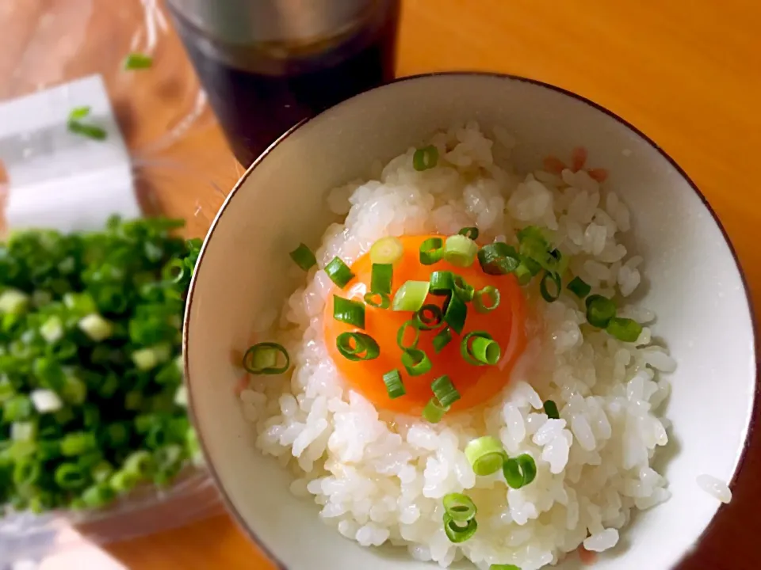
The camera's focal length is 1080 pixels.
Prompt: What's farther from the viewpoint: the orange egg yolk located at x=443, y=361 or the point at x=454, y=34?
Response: The point at x=454, y=34 sits farther back.

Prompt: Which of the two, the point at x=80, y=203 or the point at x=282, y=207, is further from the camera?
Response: That would be the point at x=80, y=203.

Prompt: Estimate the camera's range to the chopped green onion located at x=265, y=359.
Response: Close to 22.5 cm.

